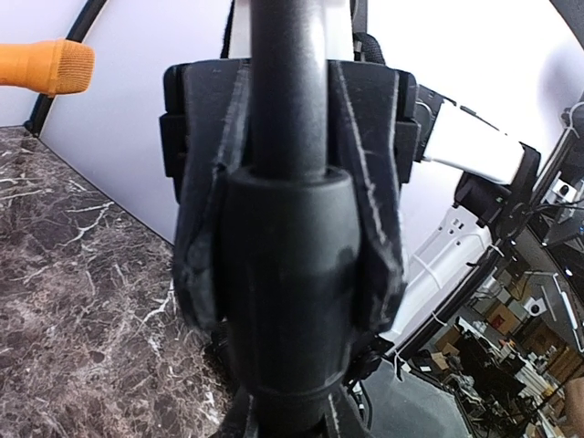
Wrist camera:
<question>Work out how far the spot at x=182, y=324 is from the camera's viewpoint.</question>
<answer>Maybe 0.392 m.</answer>
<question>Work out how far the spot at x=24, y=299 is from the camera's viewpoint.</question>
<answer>Maybe 0.247 m.</answer>
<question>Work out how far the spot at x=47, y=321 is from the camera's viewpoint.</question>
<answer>Maybe 0.251 m.</answer>
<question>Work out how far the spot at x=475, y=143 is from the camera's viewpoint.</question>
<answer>Maybe 0.249 m.</answer>
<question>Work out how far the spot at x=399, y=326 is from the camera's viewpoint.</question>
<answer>Maybe 0.360 m.</answer>
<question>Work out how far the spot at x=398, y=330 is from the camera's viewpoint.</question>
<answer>Maybe 0.359 m.</answer>
